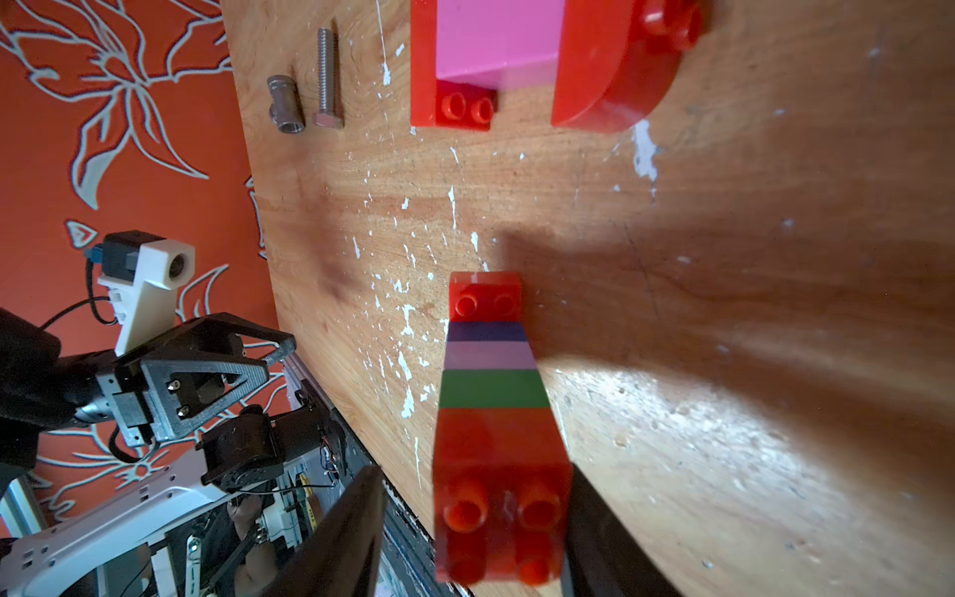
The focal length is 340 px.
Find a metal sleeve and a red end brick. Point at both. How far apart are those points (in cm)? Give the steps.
Metal sleeve: pixel (286, 103), depth ≈ 34.2 cm
Red end brick: pixel (496, 496), depth ≈ 7.7 cm
Gap across the image ≈ 29.4 cm
Depth gap = 34.2 - 7.7 = 26.5 cm
Total distance = √(gap across the image² + depth gap²) = √(29.4² + 26.5²) = 39.6 cm
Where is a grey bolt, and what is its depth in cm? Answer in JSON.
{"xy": [328, 77], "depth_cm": 26.5}
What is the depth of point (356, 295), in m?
0.329
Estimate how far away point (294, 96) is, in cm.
34.9
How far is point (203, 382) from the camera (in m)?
0.275
